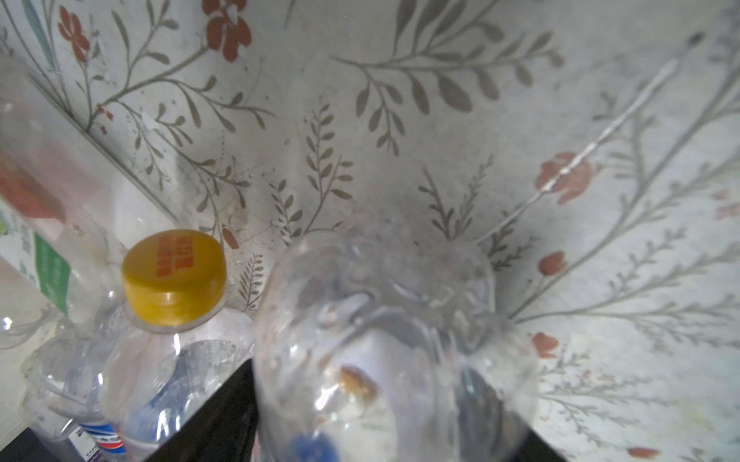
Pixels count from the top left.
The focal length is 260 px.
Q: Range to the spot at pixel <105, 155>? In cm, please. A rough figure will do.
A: 12 cm
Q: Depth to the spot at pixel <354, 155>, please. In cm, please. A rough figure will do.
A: 8 cm
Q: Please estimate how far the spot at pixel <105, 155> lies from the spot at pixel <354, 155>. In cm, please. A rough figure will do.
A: 13 cm
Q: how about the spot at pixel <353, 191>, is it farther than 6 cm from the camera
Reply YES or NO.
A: YES
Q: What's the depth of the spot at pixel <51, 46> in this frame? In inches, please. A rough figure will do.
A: 4 in
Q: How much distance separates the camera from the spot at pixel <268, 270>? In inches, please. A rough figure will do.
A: 5 in
